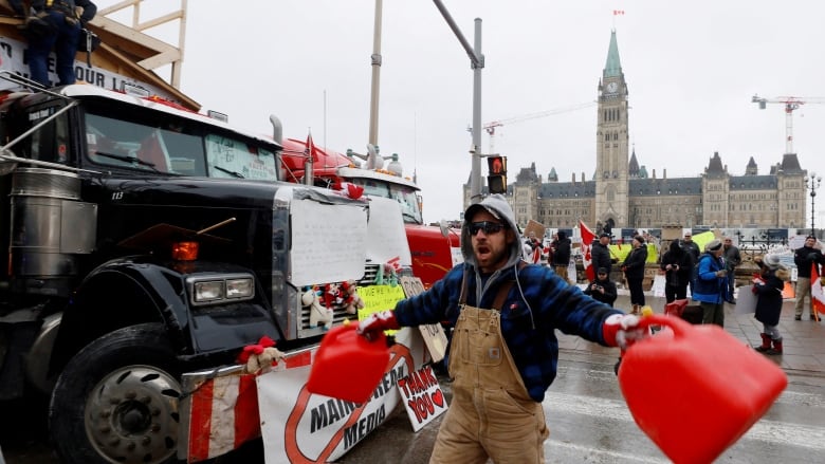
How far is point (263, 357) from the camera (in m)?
3.273
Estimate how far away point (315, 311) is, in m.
3.850
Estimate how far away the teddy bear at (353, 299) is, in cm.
428.9
